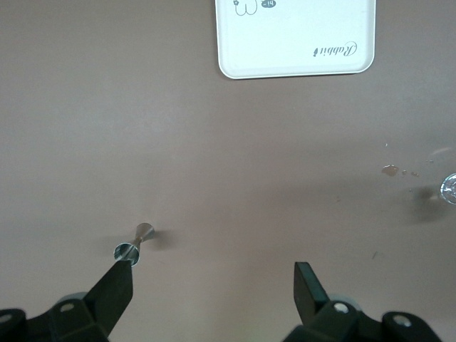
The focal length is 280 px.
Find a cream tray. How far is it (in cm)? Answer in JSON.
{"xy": [296, 43], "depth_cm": 54.5}
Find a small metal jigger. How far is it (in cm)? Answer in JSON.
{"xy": [136, 243], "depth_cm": 54.1}
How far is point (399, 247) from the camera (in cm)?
61.7
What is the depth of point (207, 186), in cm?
59.3
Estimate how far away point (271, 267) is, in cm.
62.4
